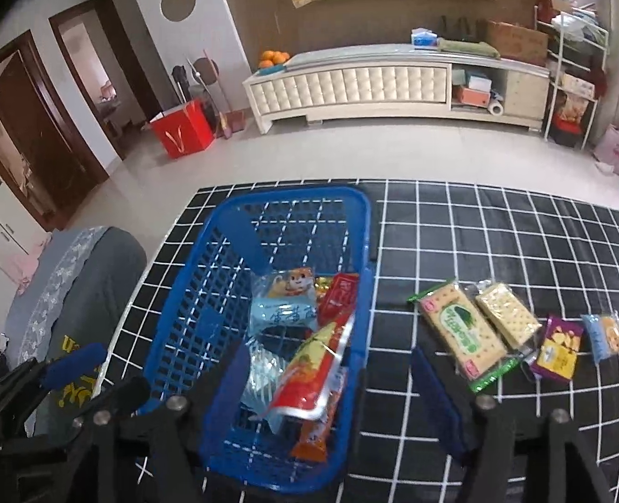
[INFO] point [323, 266] depth estimate (millimeters): 371
[INFO] point [134, 180] depth (from camera) (millimeters): 1910
[INFO] Euclidean distance point [487, 342] to point [327, 253] (millimeters): 234
[INFO] camera proximity point [487, 342] vs point [327, 253]: point [487, 342]
[INFO] point [474, 339] camera range (millimeters): 246
[INFO] more remote of point [162, 386] and point [432, 162]: point [432, 162]
[INFO] Distance (point [162, 386], point [474, 339]) (millimeters): 311
